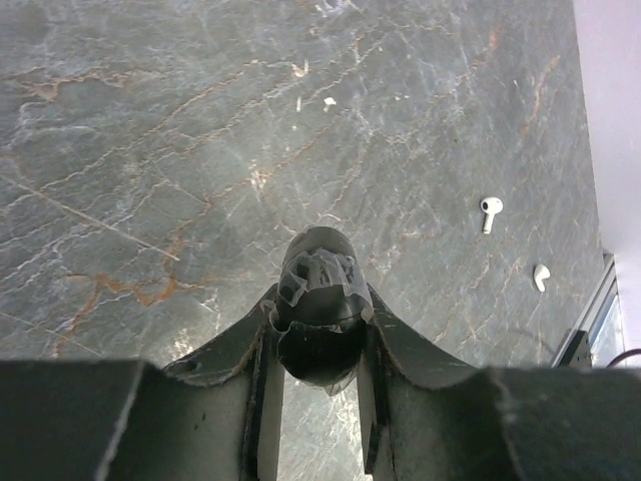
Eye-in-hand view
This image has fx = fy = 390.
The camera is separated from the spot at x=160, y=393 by 4 cm.
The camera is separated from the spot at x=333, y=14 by 22 cm.
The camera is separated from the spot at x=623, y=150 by 57 cm.
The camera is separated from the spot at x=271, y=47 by 20 cm.
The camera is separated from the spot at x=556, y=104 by 47 cm.
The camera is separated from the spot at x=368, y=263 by 24 cm.
